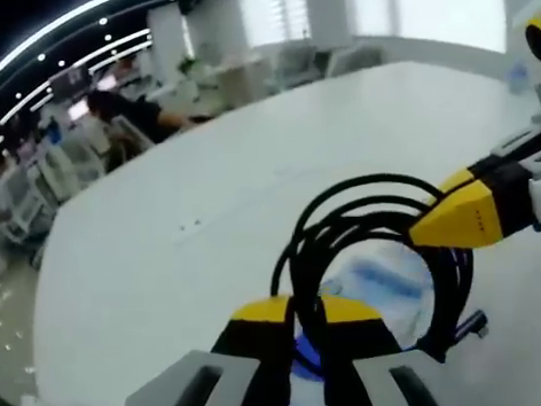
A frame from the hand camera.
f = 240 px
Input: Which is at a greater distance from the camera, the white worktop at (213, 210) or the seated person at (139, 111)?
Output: seated person
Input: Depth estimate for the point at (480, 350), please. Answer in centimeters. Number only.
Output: 14.9
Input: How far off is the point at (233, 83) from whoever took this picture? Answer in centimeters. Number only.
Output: 285.4
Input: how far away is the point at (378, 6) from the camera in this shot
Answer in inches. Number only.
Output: 65.9
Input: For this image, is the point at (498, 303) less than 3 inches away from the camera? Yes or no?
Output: No
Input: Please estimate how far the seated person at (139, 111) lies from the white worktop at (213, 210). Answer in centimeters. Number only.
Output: 138.8
